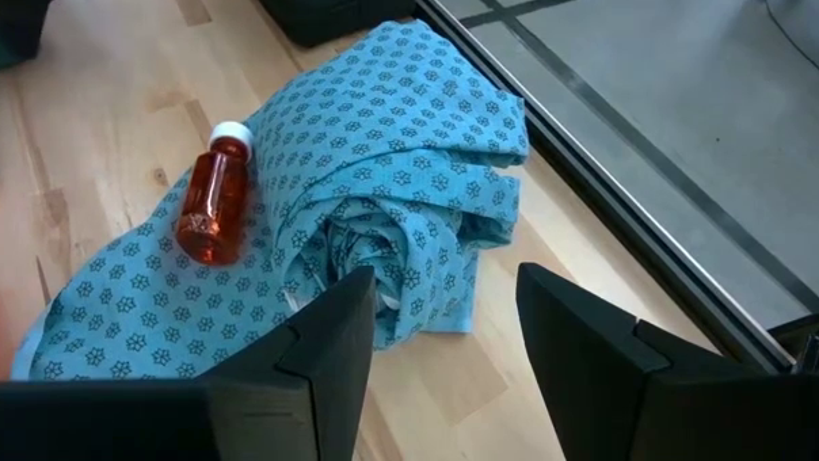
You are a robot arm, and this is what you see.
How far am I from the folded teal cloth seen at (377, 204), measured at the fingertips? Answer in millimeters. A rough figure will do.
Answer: approximately 110 millimeters
